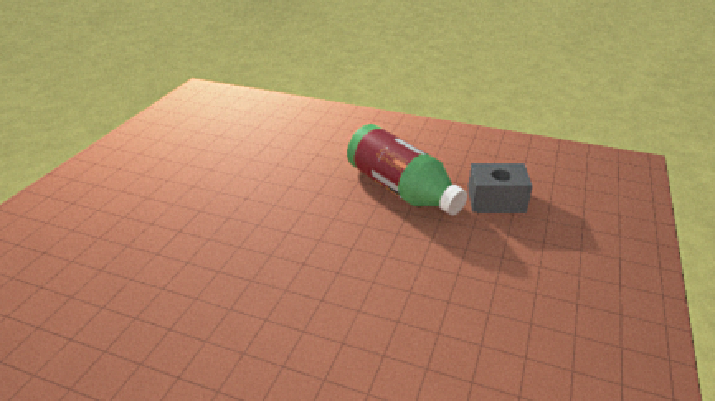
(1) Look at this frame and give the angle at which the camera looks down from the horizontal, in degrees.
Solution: About 38 degrees.
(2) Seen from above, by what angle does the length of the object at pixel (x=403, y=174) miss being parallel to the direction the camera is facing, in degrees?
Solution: About 38 degrees.
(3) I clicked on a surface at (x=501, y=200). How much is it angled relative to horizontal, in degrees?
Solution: About 90 degrees.
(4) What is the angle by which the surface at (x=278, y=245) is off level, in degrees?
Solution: About 0 degrees.
